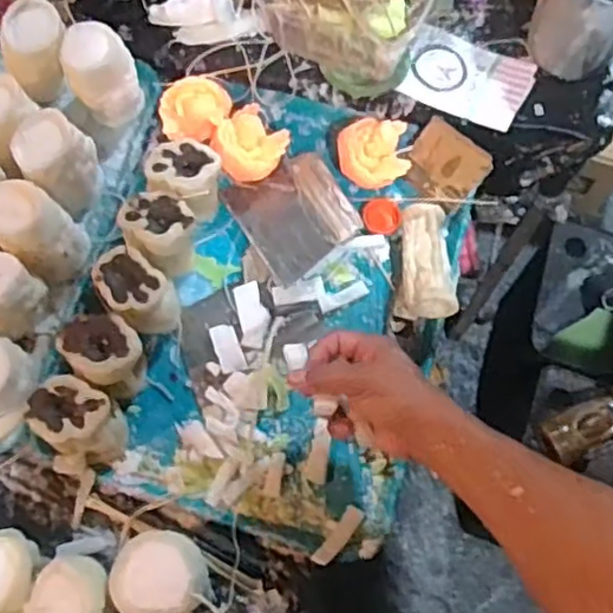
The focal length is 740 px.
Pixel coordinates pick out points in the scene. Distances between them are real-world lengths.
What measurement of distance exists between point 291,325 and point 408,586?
74.3 centimetres

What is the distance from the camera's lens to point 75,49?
2.361 feet

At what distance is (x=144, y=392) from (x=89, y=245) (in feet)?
0.521

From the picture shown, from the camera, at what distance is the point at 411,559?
129.4cm

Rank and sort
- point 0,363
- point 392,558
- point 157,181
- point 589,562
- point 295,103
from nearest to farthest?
point 589,562 → point 0,363 → point 157,181 → point 295,103 → point 392,558

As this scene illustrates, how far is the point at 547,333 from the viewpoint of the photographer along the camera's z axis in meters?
1.121

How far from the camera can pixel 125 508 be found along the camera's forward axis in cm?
68.6

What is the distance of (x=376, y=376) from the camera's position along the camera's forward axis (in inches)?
22.82

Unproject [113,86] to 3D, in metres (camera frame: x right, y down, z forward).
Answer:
(-0.196, -0.223, 0.741)

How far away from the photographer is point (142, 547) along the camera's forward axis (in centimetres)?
60.7

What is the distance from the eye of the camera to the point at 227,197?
77.3 cm

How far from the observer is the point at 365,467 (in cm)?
69.3

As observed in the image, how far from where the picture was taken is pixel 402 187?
0.767m

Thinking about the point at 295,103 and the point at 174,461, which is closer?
the point at 174,461

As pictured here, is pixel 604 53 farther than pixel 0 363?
Yes

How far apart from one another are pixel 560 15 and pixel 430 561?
921 mm

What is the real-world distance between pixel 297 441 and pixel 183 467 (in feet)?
0.351

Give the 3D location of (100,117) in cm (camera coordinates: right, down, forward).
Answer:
(-22.1, -20.4, 78.7)

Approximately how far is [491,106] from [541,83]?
63 millimetres

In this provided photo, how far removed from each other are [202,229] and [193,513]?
0.918 feet

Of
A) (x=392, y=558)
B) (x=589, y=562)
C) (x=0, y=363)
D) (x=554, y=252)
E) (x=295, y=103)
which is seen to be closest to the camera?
(x=589, y=562)

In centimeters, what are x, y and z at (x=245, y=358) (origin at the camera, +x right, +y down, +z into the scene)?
(-6.0, 5.0, 72.2)

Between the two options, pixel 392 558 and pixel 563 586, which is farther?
pixel 392 558
